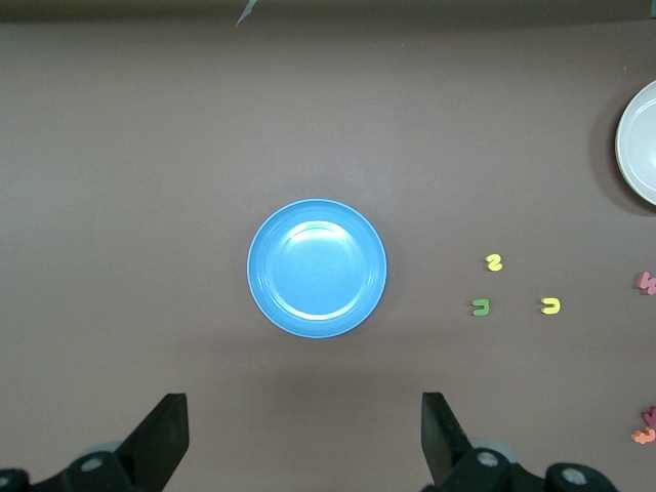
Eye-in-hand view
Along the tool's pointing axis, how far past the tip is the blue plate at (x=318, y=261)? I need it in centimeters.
41.9 cm.
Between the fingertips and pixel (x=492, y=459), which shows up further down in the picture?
Pixel (x=492, y=459).
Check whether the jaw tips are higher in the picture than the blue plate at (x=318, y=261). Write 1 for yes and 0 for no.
0.
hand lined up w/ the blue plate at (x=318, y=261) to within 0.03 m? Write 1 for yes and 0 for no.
1
